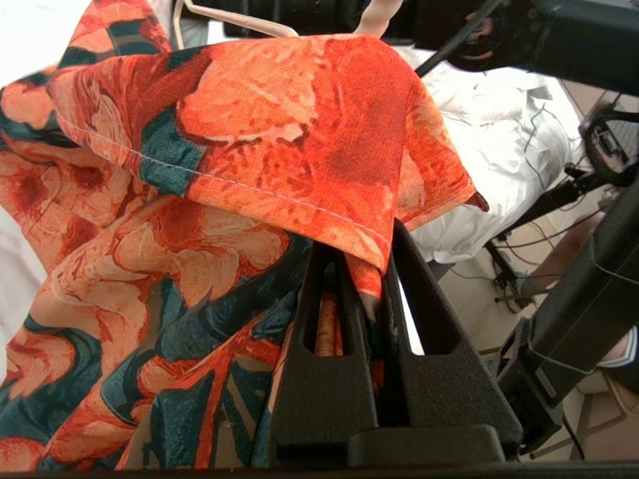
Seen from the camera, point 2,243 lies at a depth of 0.377 meters.
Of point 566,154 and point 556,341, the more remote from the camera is point 566,154.
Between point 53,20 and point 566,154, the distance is 1.314 meters.
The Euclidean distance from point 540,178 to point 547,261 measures 0.582 meters.
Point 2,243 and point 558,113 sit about 1.520 meters from each other.
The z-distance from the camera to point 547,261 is 1.644 meters.
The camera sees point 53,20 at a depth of 0.495 meters.
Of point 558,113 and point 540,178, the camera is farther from point 558,113.
